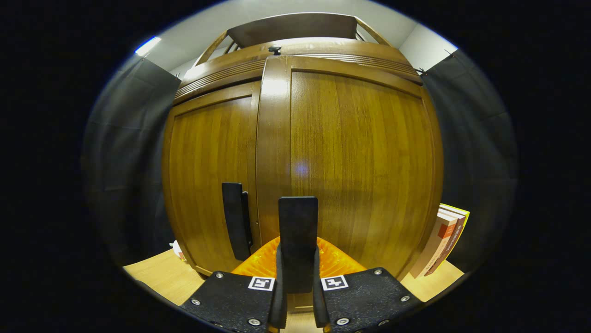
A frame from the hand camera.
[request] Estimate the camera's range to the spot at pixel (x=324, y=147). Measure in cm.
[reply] 15.5 cm
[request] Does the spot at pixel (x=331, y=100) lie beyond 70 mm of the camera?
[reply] yes
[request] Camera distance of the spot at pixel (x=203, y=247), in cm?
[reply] 24.8 cm
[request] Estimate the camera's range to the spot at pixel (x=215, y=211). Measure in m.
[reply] 0.235 m
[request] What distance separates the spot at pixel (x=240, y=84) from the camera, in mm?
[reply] 223 mm
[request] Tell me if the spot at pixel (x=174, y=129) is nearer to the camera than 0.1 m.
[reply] no
